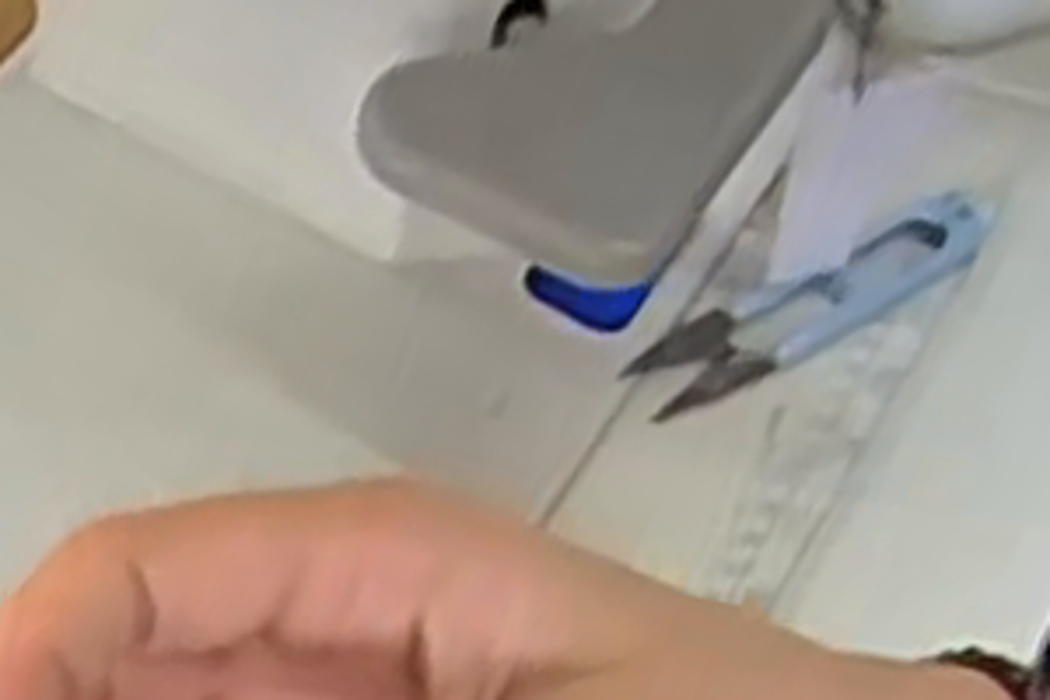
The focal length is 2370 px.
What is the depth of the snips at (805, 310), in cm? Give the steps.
Edge pixels: (628, 380), (985, 205)
Real size ≈ 9.7 cm
Size in pixels = √((985 - 628)² + (380 - 205)²) = 398 px
Depth = focal length · real size / size in pixels = 2370 · 9.7 / 398 = 57.8 cm
